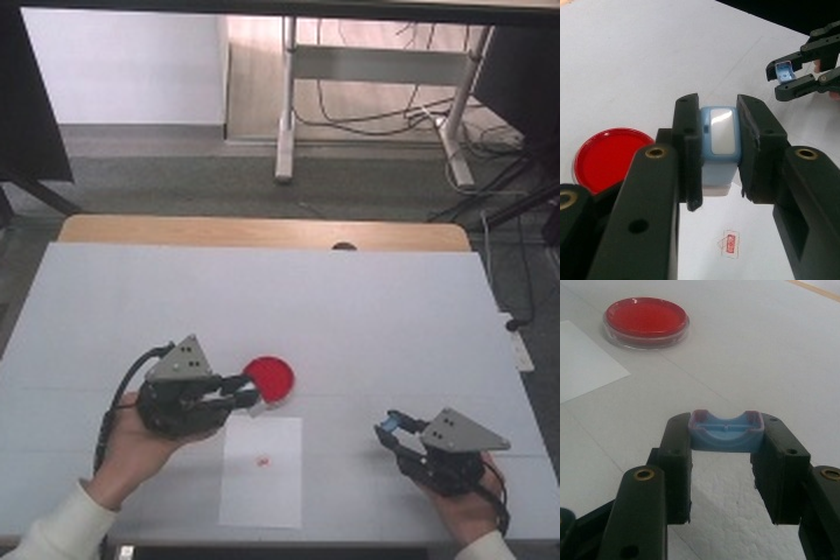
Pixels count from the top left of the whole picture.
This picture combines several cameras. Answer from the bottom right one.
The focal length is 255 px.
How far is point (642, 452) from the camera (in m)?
0.15
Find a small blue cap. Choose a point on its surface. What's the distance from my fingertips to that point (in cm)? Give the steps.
Where the fingertips would meet: at (719, 434), depth: about 11.2 cm
Small blue cap: at (725, 436), depth: about 7.7 cm
Ahead = object depth - fingertip depth = 7.7 - 11.2 = -3.5 cm
Right of the fingertips: about -0.1 cm
Down from the fingertips: about -0.1 cm
Straight-line distance = sqrt(ahead^2 + right^2 + down^2) = sqrt((-3.5)^2 + (-0.1)^2 + (-0.1)^2) = 3.5 cm
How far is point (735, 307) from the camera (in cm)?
30.9
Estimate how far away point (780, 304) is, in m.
0.33
